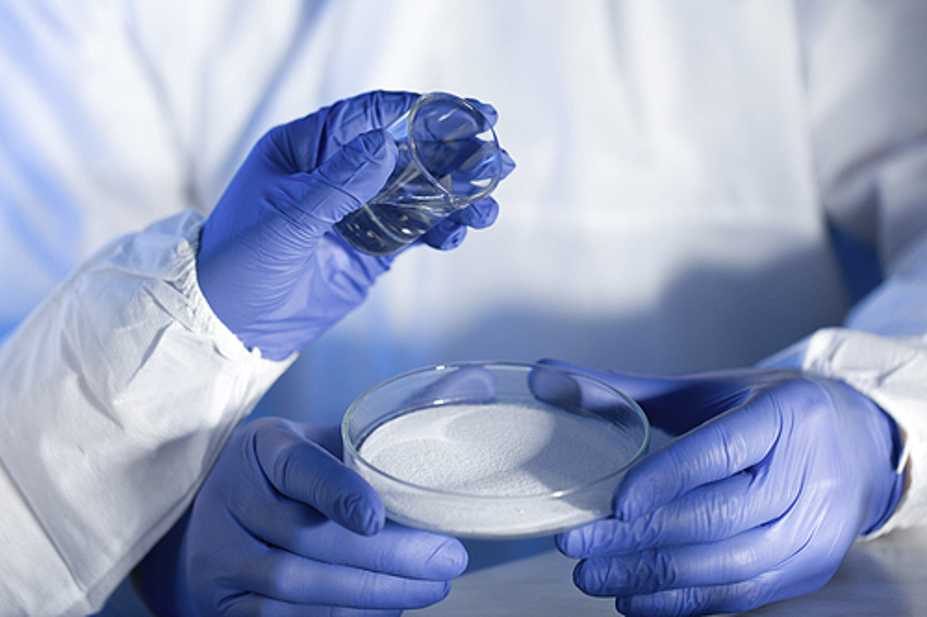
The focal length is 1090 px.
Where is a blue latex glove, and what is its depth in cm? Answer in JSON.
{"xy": [740, 491], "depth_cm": 41.6}
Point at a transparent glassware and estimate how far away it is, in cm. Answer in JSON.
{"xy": [494, 449], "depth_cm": 38.9}
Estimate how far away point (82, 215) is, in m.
0.561
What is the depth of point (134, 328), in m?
0.465
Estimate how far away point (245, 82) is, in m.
0.565
